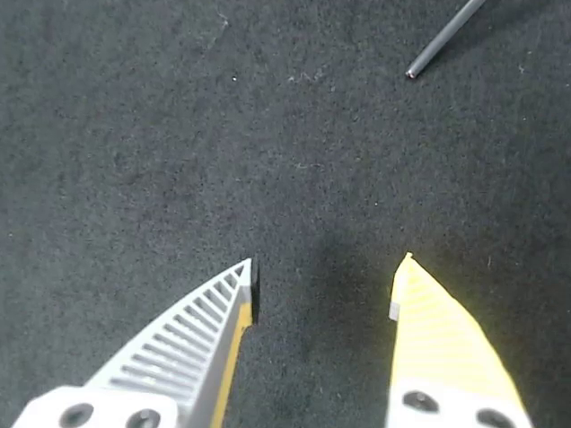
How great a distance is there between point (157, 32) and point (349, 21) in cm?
7.8

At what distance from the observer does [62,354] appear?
0.16m

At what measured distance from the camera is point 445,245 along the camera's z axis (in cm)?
15.6

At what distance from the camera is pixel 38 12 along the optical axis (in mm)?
170

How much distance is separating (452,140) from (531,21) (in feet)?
0.18

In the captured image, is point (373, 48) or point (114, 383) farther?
point (373, 48)

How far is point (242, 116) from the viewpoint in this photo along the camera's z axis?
0.533 feet

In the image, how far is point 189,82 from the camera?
0.16 m

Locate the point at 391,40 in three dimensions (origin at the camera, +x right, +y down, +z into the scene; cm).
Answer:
(4.2, -6.8, 16.1)

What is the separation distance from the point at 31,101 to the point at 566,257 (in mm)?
219

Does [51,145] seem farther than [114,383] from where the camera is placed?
Yes

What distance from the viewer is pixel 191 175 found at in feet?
0.53

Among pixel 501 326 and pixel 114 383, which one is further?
pixel 501 326

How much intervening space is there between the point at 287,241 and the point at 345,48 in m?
0.08

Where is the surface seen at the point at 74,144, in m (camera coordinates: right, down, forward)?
(-0.086, -0.028, 0.166)

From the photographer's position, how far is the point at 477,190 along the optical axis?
157mm

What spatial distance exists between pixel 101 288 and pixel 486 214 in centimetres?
15.2

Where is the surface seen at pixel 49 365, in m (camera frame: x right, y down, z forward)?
(-0.093, 0.060, 0.161)

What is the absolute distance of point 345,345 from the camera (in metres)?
0.16

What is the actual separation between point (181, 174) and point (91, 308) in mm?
64

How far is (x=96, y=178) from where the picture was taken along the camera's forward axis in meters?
0.16
